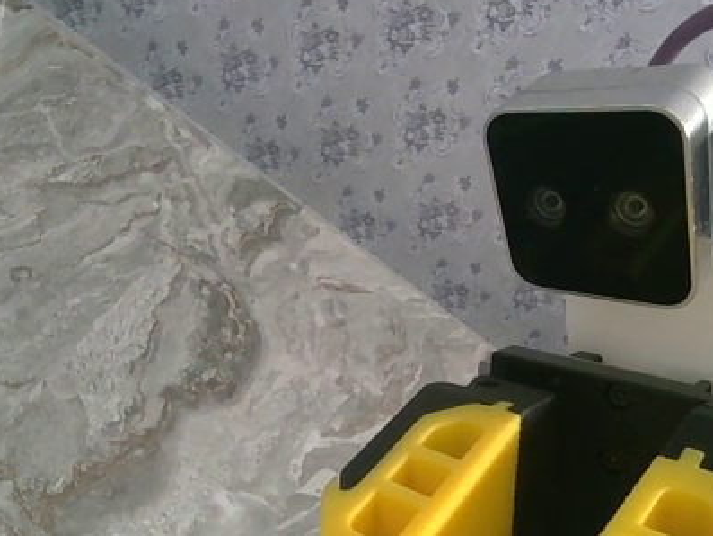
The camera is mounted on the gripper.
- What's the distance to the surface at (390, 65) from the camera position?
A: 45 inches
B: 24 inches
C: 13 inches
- B: 24 inches
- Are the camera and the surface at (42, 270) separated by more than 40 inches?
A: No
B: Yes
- A: No
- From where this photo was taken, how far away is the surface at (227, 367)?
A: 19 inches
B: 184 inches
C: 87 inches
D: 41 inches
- A: 19 inches
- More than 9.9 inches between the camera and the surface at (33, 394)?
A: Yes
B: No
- A: Yes
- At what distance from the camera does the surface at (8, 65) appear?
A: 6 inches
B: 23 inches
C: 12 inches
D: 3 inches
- B: 23 inches
